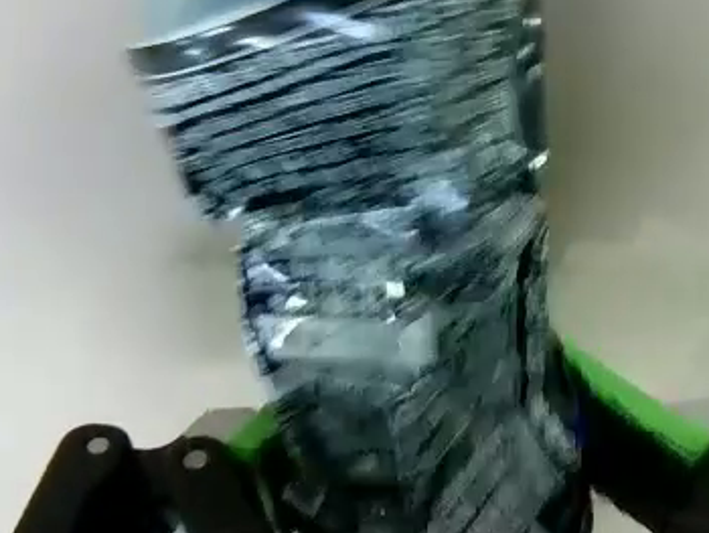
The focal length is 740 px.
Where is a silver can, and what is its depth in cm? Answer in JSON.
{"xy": [377, 280], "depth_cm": 9.2}
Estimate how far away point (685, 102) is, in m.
0.130
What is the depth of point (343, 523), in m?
0.104
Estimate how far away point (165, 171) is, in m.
0.139
